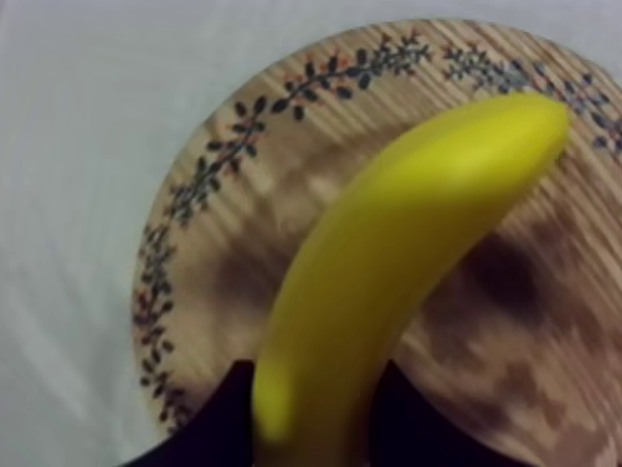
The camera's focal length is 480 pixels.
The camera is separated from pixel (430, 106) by 22.1 centimetres.
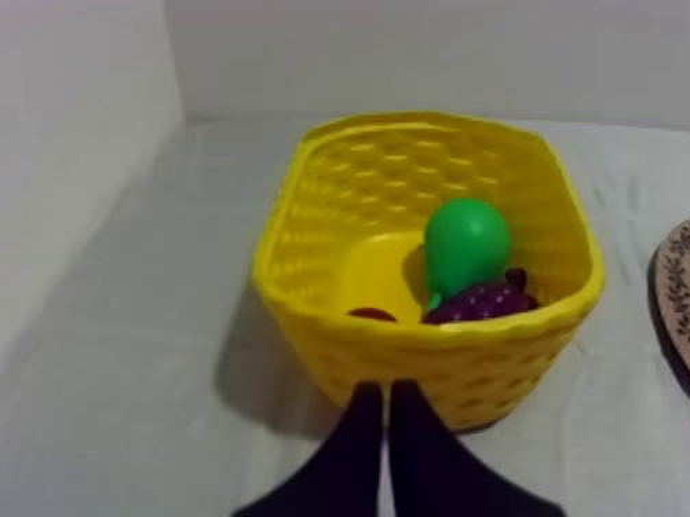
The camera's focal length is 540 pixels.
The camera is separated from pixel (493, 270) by 35.4 centimetres.
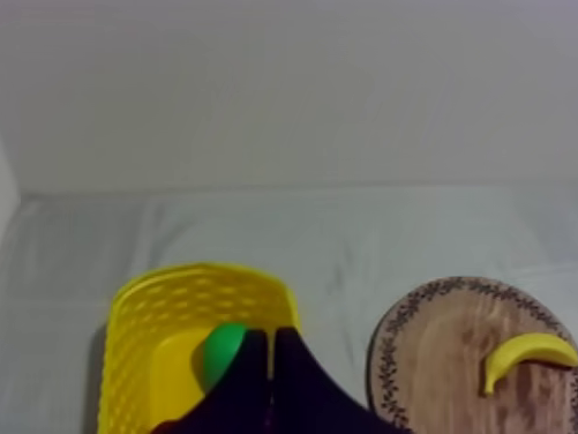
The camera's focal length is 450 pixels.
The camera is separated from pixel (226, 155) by 67.1 centimetres.
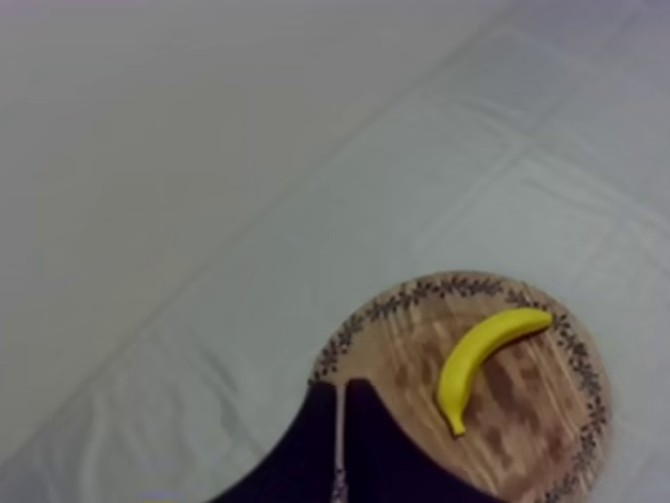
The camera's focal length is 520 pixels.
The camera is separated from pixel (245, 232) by 70.9 centimetres.
